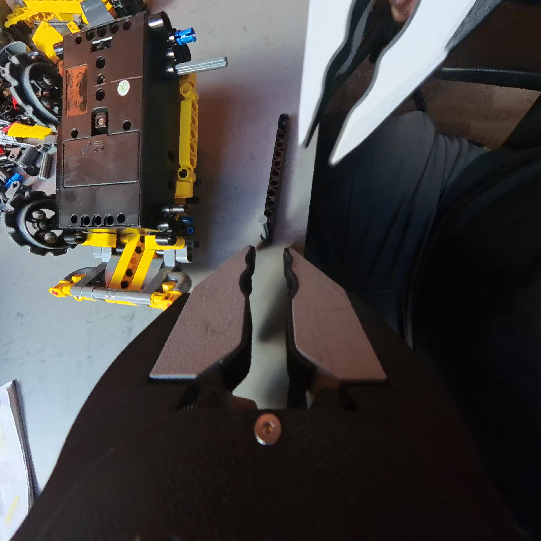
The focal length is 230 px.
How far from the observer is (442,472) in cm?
4.5

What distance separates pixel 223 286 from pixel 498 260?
0.626 feet

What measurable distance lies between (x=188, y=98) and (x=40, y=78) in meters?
0.090

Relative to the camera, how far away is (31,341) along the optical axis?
15.4 centimetres

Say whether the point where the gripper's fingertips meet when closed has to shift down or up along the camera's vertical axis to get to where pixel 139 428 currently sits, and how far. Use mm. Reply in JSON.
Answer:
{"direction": "down", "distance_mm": 52}

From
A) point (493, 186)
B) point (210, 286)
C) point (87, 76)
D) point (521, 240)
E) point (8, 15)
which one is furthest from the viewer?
point (8, 15)

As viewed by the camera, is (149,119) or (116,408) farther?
(149,119)

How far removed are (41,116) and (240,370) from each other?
19.1 centimetres

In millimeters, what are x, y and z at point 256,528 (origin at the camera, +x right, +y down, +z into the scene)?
(-2, 43, 38)

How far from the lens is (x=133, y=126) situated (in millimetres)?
112

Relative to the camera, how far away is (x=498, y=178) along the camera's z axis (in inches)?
8.28

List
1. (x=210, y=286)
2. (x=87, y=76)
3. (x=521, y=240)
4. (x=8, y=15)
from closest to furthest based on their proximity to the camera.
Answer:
(x=210, y=286), (x=87, y=76), (x=521, y=240), (x=8, y=15)

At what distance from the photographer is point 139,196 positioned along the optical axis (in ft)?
0.366

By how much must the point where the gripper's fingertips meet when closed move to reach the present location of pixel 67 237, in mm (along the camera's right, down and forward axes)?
(-121, -5, -16)

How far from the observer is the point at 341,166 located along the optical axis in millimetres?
275

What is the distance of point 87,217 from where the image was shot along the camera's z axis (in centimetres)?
12.3

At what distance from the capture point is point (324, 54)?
11.5 cm

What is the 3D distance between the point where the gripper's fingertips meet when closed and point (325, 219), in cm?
15.8

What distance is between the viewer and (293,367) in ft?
0.242

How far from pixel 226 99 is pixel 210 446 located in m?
0.232

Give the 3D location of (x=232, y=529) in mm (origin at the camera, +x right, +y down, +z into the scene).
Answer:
(-6, 43, 38)

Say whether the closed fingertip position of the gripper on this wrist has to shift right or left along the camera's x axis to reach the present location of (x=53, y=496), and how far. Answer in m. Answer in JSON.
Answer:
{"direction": "left", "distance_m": 0.041}

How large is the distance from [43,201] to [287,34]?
0.776ft

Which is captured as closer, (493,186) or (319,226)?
(493,186)

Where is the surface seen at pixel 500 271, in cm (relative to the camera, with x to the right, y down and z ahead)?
(15.7, 0.1, 15.5)

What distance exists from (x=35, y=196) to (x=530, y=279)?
30.3 centimetres

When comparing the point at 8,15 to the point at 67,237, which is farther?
the point at 8,15
